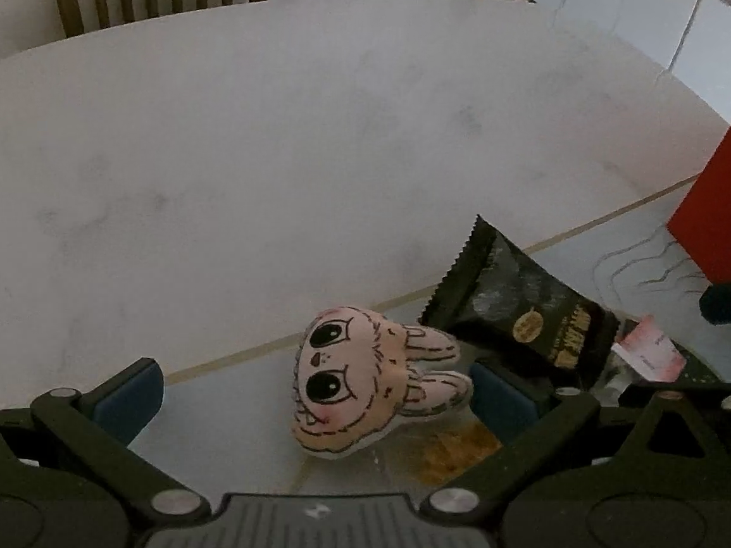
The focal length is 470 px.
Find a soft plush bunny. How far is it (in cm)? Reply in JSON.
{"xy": [357, 382], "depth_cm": 13.6}
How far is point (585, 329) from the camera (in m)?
0.15
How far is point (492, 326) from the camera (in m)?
0.15
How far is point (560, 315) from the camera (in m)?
0.15
